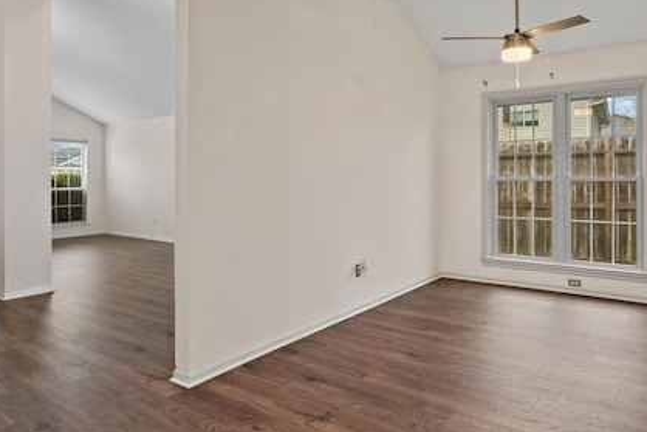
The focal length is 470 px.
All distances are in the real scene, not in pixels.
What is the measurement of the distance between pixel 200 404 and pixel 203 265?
746mm

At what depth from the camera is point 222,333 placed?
3.04 m

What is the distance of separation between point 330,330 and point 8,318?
272cm

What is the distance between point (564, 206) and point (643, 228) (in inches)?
29.3

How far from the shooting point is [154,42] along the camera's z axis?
6089mm

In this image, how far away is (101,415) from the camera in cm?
250

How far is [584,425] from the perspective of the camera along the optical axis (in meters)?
2.37

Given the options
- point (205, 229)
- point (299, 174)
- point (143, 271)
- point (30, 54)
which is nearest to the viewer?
point (205, 229)

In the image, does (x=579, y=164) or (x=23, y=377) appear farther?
(x=579, y=164)

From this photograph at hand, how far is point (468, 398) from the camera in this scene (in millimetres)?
2657

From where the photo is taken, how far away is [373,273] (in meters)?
4.47

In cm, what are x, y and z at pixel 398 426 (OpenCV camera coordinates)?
(37, 101, 238)

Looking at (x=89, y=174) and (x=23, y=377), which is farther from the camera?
(x=89, y=174)

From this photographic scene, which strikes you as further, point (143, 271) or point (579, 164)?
point (143, 271)

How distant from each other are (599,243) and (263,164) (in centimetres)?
376

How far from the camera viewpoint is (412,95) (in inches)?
196

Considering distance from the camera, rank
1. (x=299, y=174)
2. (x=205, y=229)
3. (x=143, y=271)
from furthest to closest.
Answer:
(x=143, y=271), (x=299, y=174), (x=205, y=229)

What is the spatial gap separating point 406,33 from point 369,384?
353cm

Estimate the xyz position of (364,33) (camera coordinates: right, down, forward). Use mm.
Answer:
(376, -1663, 4161)

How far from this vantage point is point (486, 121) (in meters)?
5.37

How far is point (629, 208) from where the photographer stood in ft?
15.6

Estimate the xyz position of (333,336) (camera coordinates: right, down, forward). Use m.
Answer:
(0.08, 0.90, 3.68)

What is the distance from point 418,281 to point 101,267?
4.17 metres
